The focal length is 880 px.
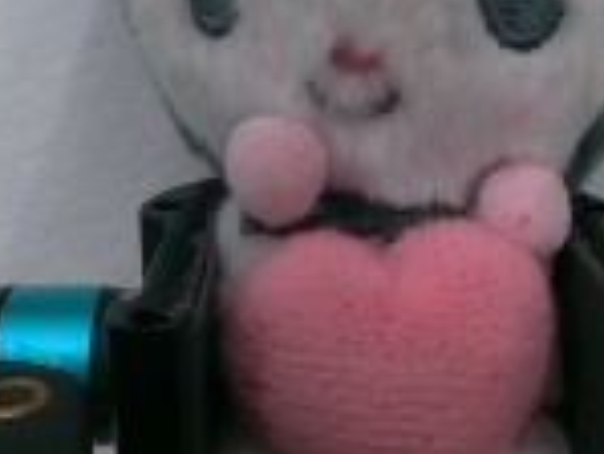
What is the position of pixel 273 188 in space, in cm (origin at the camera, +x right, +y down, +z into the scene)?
(-0.2, -0.3, 6.8)

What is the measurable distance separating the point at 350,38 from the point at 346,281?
1.8 cm

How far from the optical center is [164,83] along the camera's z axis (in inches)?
2.95

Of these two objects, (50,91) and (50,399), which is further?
(50,91)

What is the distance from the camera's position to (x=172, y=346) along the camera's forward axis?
0.07 meters

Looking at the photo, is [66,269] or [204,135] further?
[66,269]

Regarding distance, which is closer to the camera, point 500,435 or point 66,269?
point 500,435

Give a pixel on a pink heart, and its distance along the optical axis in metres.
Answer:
[391,354], 0.067 metres

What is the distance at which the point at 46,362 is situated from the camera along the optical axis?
0.08 m

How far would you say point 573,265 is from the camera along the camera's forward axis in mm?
82

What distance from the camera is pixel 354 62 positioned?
0.213 ft

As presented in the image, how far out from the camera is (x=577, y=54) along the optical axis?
0.07 meters

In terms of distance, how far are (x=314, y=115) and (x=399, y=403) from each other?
0.075ft

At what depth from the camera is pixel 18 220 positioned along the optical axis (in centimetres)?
13.5

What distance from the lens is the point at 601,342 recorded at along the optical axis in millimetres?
77

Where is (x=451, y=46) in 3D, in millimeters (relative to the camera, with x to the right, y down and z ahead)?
(11, -13, 64)

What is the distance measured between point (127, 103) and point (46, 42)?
16 mm
